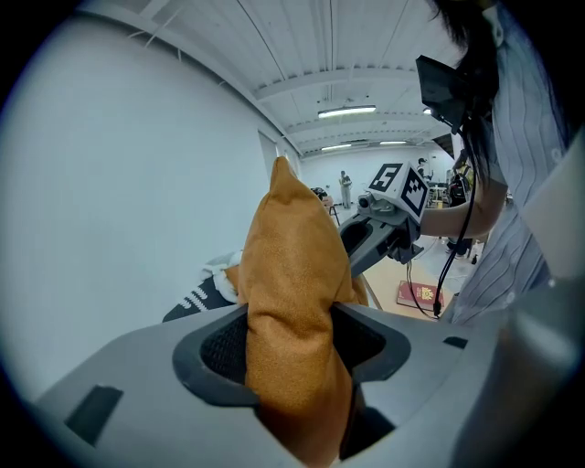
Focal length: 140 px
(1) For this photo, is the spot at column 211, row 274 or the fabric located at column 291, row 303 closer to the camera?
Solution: The fabric located at column 291, row 303.
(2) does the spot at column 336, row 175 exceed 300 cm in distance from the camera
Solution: Yes.
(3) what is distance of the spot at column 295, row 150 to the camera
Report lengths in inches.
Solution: 190.0 in.
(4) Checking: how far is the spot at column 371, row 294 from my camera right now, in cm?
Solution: 80.1 cm.
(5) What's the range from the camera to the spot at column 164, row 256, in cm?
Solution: 65.5 cm.
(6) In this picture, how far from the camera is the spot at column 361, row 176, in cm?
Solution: 518.2 cm.
